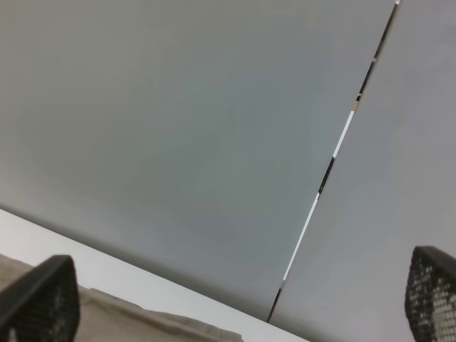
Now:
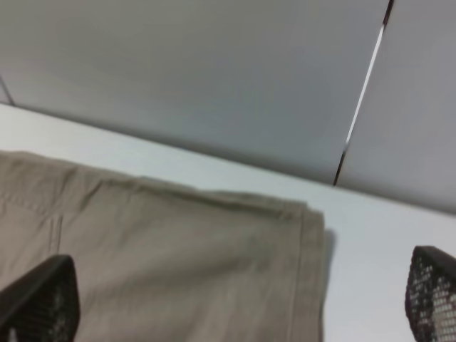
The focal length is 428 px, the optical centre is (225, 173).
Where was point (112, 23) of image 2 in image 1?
[96, 152]
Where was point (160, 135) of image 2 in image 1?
[117, 251]
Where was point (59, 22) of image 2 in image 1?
[49, 142]
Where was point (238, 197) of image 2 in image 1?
[179, 321]
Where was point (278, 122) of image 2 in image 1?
[226, 257]
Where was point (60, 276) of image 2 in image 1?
on the gripper
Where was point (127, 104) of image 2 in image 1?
[92, 218]
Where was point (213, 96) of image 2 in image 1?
[172, 225]
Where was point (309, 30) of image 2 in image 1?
[259, 188]
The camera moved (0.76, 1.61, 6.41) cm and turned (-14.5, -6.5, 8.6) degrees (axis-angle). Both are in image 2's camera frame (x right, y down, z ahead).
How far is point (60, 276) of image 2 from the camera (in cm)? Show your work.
In image 1: it moves with the camera, so can't triangulate
Estimated depth ≈ 10.7 cm
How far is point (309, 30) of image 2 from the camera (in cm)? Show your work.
In image 1: (259, 188)
Lens distortion: small
Corrected for the turn = (259, 188) rotated by (14.5, 6.5, -8.6) degrees = (304, 68)
Disparity in y = 68 − 30 = 38 px
Pixels from centre = 68 − 173 = -105 px
Depth = (focal length × move down − pixels from centre × move ahead) ÷ disparity = (428 × 1.61 − (-105) × 6.41) ÷ 38 = (689.08 − (-673.05)) ÷ 38 = 1362.13 ÷ 38 = 35.8 cm
